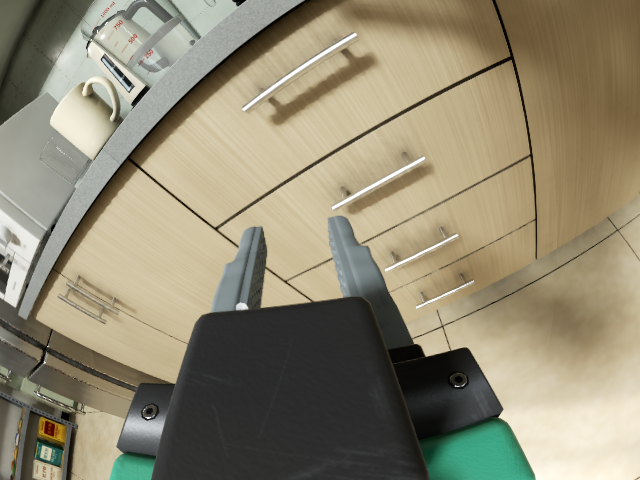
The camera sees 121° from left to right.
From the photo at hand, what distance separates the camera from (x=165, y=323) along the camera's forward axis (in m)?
0.660

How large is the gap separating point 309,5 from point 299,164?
0.666 feet

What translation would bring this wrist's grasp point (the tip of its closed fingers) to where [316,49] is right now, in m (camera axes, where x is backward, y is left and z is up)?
(-0.115, -0.009, 0.203)

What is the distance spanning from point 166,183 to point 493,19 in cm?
48.2

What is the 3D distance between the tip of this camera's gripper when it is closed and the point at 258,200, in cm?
27.9

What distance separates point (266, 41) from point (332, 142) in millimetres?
152

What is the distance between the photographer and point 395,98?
331mm

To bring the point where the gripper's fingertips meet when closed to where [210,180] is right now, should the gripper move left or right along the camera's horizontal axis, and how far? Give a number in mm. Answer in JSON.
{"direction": "left", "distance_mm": 138}

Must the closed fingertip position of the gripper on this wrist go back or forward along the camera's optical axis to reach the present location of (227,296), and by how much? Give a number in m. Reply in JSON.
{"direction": "back", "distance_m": 0.062}

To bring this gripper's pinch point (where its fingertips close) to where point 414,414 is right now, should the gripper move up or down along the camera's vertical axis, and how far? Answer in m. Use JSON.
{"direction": "down", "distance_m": 0.036}

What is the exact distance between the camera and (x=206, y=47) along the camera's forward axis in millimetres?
249

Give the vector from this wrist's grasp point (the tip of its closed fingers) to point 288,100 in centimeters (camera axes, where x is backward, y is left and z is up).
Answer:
(-15.6, 2.4, 15.9)

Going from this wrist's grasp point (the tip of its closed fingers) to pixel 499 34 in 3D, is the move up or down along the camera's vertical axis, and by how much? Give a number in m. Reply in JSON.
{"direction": "up", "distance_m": 0.250}

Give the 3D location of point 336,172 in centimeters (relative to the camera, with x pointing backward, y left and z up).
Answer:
(-40.5, -2.3, 9.2)

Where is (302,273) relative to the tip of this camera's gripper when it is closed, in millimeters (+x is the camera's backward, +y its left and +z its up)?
(-393, 20, -65)

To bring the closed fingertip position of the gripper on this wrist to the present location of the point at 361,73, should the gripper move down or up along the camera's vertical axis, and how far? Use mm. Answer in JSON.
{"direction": "up", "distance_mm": 187}

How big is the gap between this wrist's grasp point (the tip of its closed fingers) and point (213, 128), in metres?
0.246

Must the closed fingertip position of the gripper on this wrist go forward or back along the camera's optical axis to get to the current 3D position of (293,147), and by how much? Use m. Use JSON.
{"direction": "forward", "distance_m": 0.203}

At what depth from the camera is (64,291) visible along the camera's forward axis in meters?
0.544

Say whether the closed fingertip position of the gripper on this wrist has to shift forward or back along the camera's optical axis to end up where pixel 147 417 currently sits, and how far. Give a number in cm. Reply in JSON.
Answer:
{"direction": "back", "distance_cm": 11.8}
